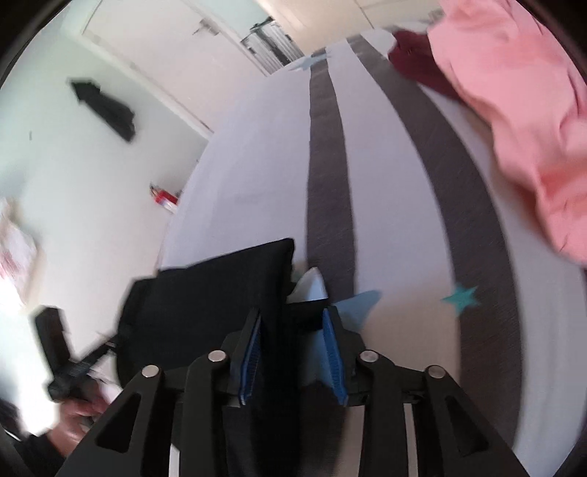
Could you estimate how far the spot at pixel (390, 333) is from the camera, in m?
0.116
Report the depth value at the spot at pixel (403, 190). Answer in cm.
14.9
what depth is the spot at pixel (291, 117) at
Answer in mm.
304
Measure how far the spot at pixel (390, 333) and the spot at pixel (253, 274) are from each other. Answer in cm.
9.5
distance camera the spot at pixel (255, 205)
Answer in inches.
9.7
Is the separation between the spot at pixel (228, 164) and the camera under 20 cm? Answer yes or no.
No.
